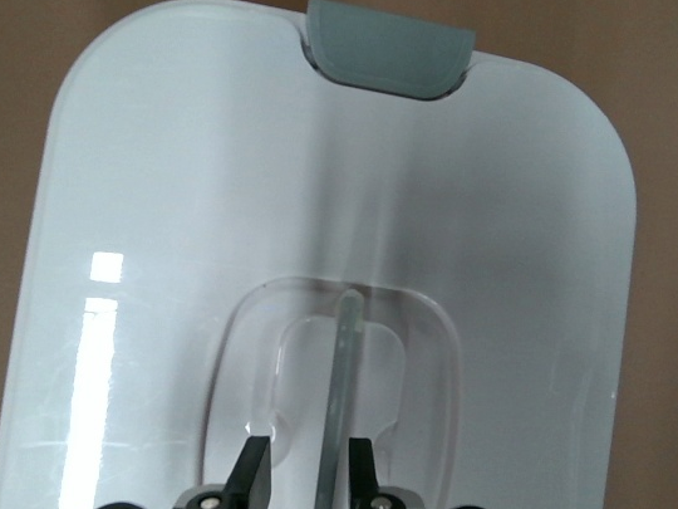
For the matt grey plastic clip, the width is 3cm.
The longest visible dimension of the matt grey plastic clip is 7cm.
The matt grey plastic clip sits 20cm from the camera.
